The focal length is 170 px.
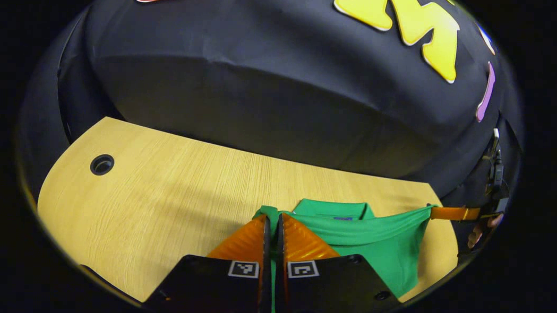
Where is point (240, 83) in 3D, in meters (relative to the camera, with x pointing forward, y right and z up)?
(0.236, -0.060, 0.129)

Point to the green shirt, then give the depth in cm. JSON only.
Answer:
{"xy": [380, 242], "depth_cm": 21.7}

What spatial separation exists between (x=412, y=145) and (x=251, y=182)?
0.394 m

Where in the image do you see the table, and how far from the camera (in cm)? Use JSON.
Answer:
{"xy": [152, 202], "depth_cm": 18.3}

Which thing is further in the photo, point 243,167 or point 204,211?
point 243,167

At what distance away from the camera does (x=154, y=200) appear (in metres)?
0.187

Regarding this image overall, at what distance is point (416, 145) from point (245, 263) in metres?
0.465

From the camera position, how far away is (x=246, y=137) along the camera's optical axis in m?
0.318

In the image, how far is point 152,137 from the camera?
0.281 metres

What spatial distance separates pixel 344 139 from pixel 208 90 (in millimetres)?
275

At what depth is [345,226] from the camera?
8.65 inches

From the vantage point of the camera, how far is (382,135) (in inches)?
12.62

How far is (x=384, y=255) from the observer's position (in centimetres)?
19.6

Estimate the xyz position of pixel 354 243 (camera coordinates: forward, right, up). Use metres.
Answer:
(0.204, 0.112, -0.149)

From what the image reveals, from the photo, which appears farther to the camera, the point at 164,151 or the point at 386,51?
the point at 164,151

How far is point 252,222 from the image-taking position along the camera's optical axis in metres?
0.125

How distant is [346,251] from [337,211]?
0.288 feet

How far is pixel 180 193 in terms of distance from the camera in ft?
0.711
